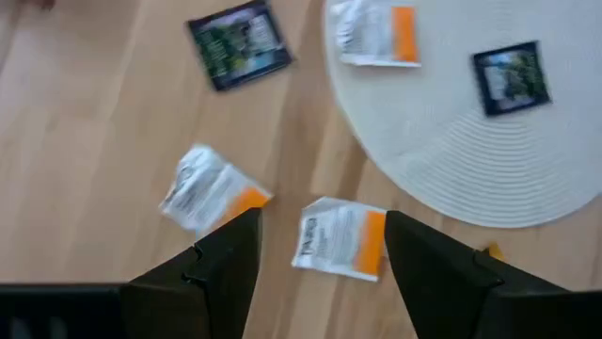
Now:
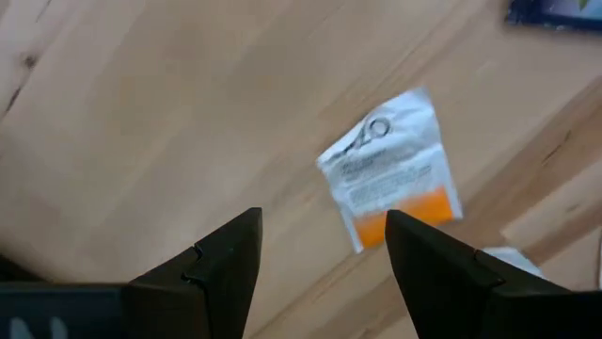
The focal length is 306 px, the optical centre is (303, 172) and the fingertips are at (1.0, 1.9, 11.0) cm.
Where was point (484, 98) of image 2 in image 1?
[235, 128]
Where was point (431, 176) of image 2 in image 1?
[235, 183]
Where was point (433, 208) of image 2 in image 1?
[250, 200]
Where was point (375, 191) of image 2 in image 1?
[208, 209]
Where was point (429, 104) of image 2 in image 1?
[206, 147]
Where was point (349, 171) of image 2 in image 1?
[184, 205]
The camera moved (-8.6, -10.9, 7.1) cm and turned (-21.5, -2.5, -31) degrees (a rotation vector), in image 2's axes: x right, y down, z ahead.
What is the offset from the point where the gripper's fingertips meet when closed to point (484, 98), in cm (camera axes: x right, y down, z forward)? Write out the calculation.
Same point in image 1: (235, 128)
Lens distortion: small
Corrected for the turn = (235, 128) rotated by (21.5, 2.5, 31) degrees = (310, -27)
Parallax in x = 310 - 484 = -174 px
Pixels from centre = 310 - 303 = 7 px
Depth = (focal length * move right - pixels from centre * move ahead) / parallax = (306 * (-8.6) - 7 * 7.1) / (-174) = (-2631.6 - 49.7) / (-174) = -2681.3 / (-174) = 15.4 cm
Right of the camera ≈ 9.3 cm
Down from the camera ≈ -3.8 cm
Offset = (right, down, depth) - fingertips = (9.3, -3.8, 15.4) - (1.0, 1.9, 11.0) = (8.3, -5.7, 4.4) cm
Between the fingers? no
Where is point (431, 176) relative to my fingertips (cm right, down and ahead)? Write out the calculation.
Same point in image 1: (235, 183)
Lens distortion: small
Corrected for the turn = (235, 183) rotated by (21.5, 2.5, 31) degrees = (280, 33)
Parallax in x = 280 - 431 = -151 px
Pixels from centre = 280 - 303 = -23 px
Depth = (focal length * move right - pixels from centre * move ahead) / parallax = (306 * (-8.6) - (-23) * 7.1) / (-151) = (-2631.6 - (-163.3)) / (-151) = -2468.3 / (-151) = 16.3 cm
Right of the camera = (x - centre x) * depth / focal length = (431 - 303) * 16.3 / 306 = 6.8 cm
Down from the camera = (y - centre y) * depth / focal length = (176 - 172) * 16.3 / 306 = 0.2 cm
Offset = (right, down, depth) - fingertips = (6.8, 0.2, 16.3) - (1.0, 1.9, 11.0) = (5.8, -1.7, 5.3) cm
Between the fingers? no
